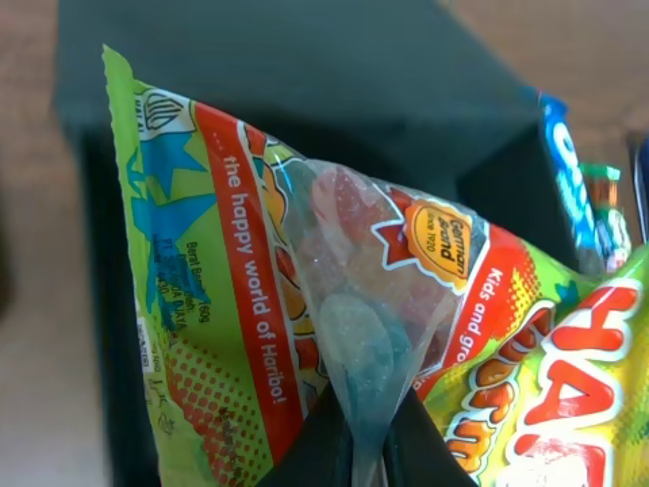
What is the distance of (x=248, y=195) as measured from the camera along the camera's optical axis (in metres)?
0.10

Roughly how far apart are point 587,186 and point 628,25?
0.21 metres

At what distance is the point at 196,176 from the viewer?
103 millimetres

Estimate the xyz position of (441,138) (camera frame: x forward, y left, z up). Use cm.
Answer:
(27.5, -7.5, 6.7)

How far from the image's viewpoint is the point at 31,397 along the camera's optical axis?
0.618ft

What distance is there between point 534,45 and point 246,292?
1.118 ft

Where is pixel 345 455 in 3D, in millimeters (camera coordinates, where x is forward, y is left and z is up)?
(66, -3, -32)

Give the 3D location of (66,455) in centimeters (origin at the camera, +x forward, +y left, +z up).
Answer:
(18.7, 10.4, -8.6)

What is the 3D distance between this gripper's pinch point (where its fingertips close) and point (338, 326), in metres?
0.02

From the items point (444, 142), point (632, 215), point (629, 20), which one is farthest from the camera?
point (629, 20)

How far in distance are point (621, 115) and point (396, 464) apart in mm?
398

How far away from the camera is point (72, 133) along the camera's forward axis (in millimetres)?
217

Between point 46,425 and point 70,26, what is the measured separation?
0.612 feet

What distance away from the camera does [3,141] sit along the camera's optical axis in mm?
208

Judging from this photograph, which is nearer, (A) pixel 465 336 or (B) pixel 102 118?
(A) pixel 465 336

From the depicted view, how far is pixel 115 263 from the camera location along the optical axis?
209 mm

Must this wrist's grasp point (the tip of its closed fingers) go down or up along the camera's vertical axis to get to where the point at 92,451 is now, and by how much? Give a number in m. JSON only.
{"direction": "down", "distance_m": 0.052}

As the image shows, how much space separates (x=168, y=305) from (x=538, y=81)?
33.2 centimetres

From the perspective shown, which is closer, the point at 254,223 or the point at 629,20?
the point at 254,223

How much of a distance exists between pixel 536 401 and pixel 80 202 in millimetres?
204

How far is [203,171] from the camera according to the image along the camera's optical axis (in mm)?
103

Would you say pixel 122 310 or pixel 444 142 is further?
pixel 444 142

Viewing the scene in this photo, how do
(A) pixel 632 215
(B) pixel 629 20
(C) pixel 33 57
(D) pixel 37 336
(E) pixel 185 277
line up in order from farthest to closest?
1. (B) pixel 629 20
2. (A) pixel 632 215
3. (C) pixel 33 57
4. (D) pixel 37 336
5. (E) pixel 185 277

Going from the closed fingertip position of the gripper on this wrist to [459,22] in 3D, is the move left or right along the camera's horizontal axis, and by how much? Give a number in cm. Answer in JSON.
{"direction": "right", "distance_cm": 9.0}

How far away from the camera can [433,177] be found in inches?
10.85

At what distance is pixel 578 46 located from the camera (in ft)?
1.14

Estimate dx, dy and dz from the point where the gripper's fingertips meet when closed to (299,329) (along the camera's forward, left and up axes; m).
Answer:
(0.002, 0.013, 0.015)
